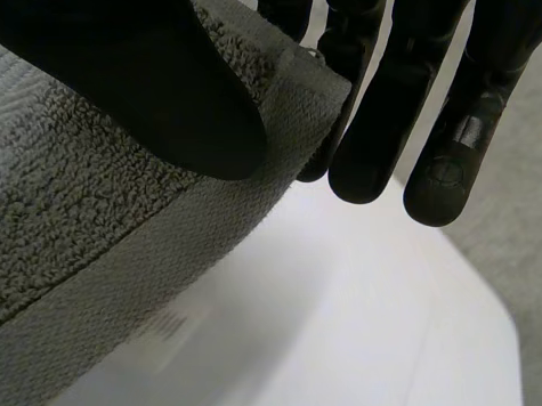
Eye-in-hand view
What depth would a depth sensor at the camera report for the point at x=527, y=217?
Roughly 0.51 metres
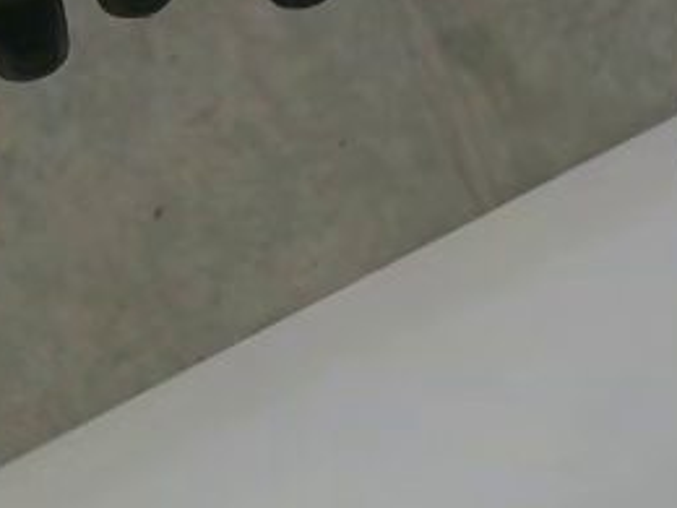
What depth would a depth sensor at the camera report for the point at x=149, y=115?
Roughly 0.67 metres
